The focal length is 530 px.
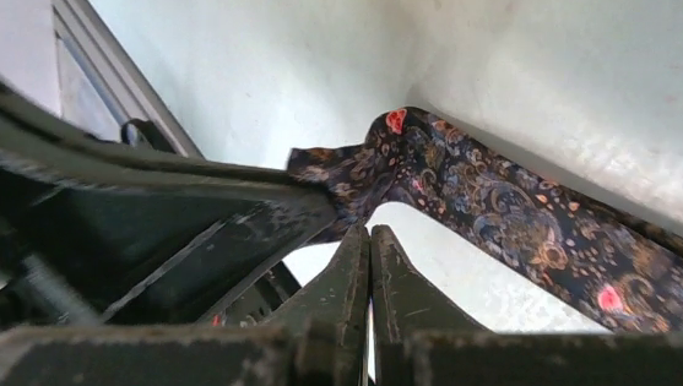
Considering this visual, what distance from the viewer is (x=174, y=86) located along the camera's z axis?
1.255 ft

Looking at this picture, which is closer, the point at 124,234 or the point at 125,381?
the point at 125,381

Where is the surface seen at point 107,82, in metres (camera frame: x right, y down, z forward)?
(-0.214, -0.102, 0.491)

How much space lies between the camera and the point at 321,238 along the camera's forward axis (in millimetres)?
197

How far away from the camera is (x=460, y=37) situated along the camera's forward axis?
0.186 meters

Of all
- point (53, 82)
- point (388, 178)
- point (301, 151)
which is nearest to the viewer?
point (301, 151)

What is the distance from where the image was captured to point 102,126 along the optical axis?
1.726ft

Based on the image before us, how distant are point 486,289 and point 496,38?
0.334ft

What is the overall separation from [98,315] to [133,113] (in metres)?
0.338

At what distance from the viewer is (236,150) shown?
0.343m

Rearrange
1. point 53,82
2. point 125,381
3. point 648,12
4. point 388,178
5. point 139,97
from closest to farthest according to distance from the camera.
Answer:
point 125,381 → point 648,12 → point 388,178 → point 139,97 → point 53,82

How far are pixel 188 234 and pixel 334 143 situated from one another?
108 mm

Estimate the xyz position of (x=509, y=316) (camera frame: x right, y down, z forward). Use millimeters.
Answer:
(68, 50, 212)

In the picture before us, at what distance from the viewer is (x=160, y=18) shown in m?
0.366

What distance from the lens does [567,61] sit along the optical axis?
15.9 centimetres

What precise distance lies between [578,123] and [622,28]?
3.2 cm

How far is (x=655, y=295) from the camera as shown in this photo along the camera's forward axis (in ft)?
0.496

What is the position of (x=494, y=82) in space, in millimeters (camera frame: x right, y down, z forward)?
(54, -39, 181)

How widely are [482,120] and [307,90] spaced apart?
0.345 ft

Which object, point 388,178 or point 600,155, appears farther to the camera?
point 388,178

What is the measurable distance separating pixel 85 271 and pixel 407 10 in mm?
144

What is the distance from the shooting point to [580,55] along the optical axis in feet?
0.509

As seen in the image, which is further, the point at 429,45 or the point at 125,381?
the point at 429,45
